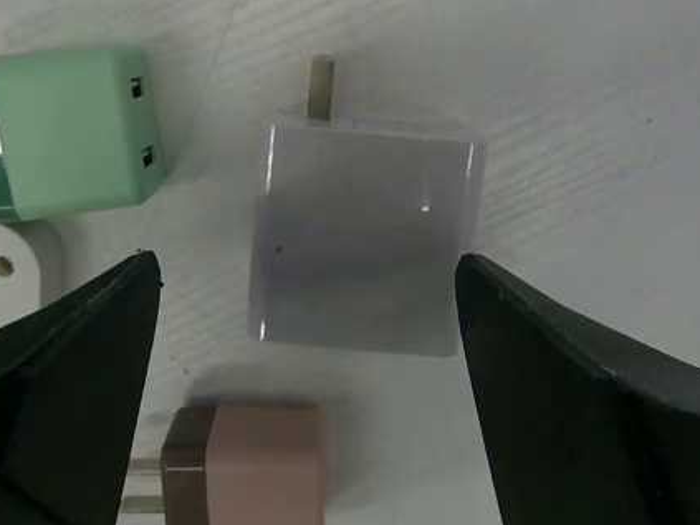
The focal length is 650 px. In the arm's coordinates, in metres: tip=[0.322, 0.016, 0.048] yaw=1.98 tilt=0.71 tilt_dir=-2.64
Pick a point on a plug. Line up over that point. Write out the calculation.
Plug: pixel (55, 131)
Spot straight below the gripper: (310, 259)
Error right in the picture ≈ -0.062 m
Error up in the picture ≈ 0.031 m
Picture right, in the arm's axes = (cos(yaw), sin(yaw)) = (cos(1.98), sin(1.98)) = (-0.398, 0.917)
Picture up, in the arm's axes = (-sin(yaw), cos(yaw)) = (-0.917, -0.398)
Move = error right × picture right + error up × picture up = -0.062 × (-0.398, 0.917) + 0.031 × (-0.917, -0.398) = (-0.004, -0.069) m
New position = tip + move = (0.322, 0.016) + (-0.004, -0.069) = (0.318, -0.053) m
Length of the move = √((-0.004)² + (-0.069)²) = 0.069 m
Lined up to begin with (within 0.02 m)? 0.069 ≥ 0.02, so no
